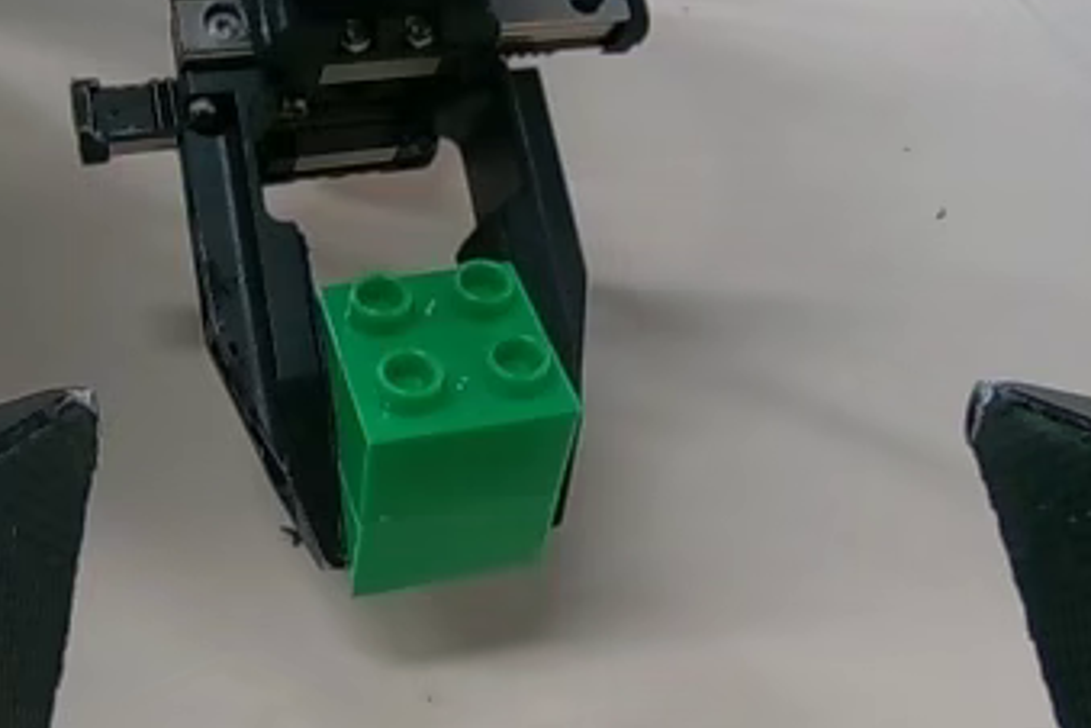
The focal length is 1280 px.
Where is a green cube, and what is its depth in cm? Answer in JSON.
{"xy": [455, 401], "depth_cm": 17.1}
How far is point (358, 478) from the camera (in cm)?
17.3
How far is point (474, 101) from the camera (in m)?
0.218
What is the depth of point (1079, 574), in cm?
8.7
